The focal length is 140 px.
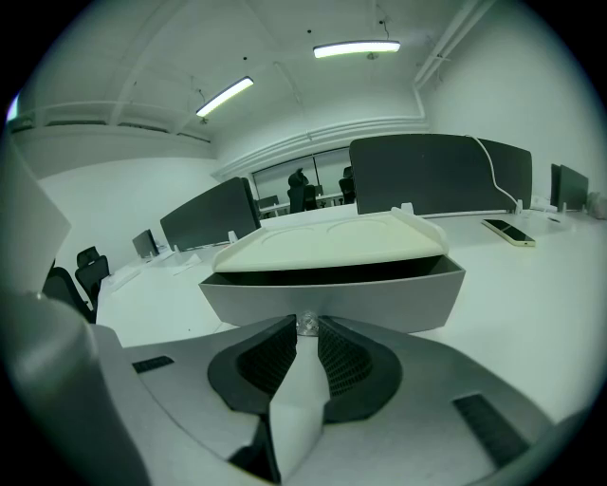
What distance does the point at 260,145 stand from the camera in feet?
10.07

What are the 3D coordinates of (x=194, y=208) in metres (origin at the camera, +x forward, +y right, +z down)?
(0.588, -0.548, -0.184)

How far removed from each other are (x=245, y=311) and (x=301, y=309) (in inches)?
2.29

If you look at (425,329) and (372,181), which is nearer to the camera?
(425,329)

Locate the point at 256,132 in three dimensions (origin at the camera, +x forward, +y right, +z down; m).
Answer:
(2.931, -1.250, -2.845)

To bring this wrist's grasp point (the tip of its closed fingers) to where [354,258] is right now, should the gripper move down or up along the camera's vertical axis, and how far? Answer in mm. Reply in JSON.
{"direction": "up", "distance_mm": 43}

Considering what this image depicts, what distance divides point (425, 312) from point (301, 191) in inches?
56.64

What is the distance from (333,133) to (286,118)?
1231 millimetres

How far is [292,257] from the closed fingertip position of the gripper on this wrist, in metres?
0.05

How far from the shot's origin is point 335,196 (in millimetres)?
2772

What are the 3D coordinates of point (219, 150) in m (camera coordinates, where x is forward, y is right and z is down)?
(3.283, -2.487, -2.733)

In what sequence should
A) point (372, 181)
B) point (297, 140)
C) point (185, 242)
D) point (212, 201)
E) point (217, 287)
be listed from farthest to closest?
point (297, 140), point (185, 242), point (212, 201), point (372, 181), point (217, 287)

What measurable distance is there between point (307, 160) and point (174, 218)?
3372 mm

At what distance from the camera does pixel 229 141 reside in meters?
3.14

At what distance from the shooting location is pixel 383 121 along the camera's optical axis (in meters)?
2.03

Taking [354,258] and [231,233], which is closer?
[354,258]

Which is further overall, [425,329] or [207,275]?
[207,275]

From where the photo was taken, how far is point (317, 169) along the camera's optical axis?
130.62 inches

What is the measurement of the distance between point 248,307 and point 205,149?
15.868 feet

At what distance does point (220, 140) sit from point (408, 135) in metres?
4.77

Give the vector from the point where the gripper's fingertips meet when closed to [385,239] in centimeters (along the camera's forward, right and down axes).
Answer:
(2.5, 8.5, -5.9)

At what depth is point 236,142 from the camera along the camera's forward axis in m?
3.12

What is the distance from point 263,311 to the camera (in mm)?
120

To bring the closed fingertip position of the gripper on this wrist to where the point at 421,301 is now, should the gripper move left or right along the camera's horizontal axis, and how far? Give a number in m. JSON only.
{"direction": "right", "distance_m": 0.097}

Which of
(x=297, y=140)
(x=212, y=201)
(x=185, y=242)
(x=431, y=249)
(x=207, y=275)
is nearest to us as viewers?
(x=431, y=249)

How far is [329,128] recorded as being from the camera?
7.511ft

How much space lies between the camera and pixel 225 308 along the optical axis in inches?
5.19
